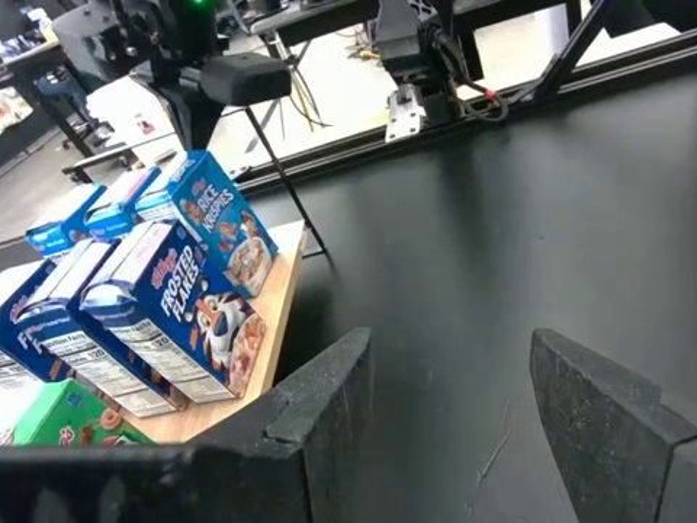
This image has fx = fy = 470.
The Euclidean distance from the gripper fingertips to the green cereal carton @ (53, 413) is 20cm.
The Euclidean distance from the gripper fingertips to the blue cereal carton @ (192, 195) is 33cm.
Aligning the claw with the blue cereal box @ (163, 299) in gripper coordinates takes 16cm left and 6cm down.
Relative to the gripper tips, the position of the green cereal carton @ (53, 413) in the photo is lower.
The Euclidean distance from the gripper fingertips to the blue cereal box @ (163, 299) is 24cm.
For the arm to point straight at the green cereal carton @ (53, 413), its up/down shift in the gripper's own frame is 8cm down.
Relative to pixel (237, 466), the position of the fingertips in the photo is higher.
